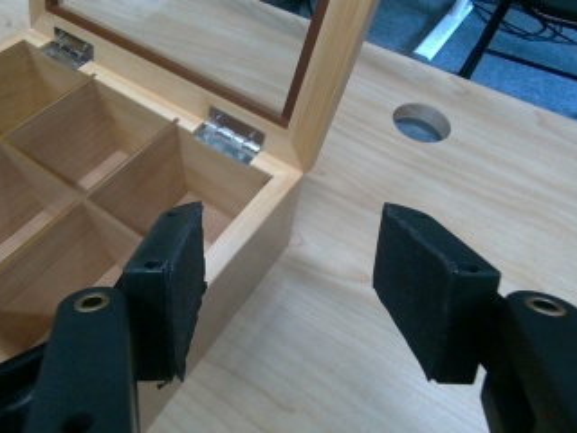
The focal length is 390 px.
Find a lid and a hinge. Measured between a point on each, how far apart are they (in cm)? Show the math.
Lid: pixel (229, 56), depth ≈ 38.6 cm
Hinge: pixel (224, 132), depth ≈ 22.1 cm
Difference across the image ≈ 11.0 cm
Depth difference = 38.6 - 22.1 = 16.5 cm
Distance = √(difference across the image² + depth difference²) = √(11.0² + 16.5²) = 19.8 cm
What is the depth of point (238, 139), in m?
0.218
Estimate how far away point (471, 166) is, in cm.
31.2
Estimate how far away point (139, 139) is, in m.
0.266
